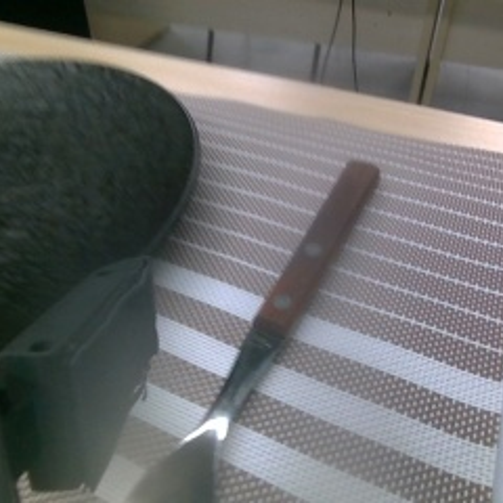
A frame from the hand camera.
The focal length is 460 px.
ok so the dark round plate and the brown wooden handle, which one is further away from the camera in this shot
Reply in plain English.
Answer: The more distant is the dark round plate.
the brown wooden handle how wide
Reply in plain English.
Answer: Best guess: 13 mm.
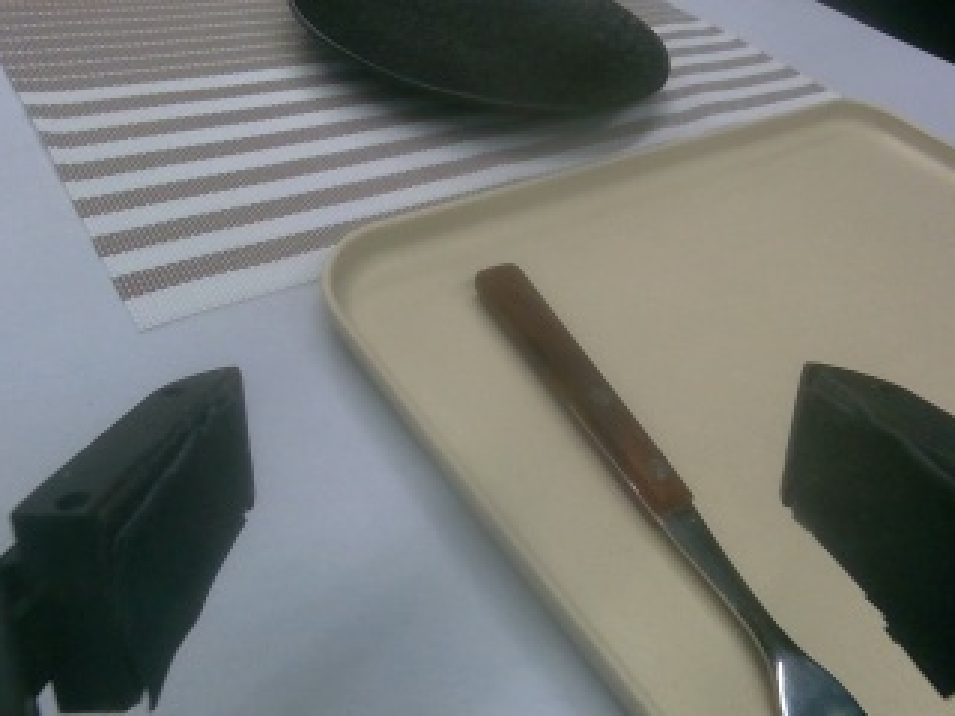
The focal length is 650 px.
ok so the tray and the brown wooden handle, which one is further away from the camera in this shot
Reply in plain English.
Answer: The more distant is the tray.
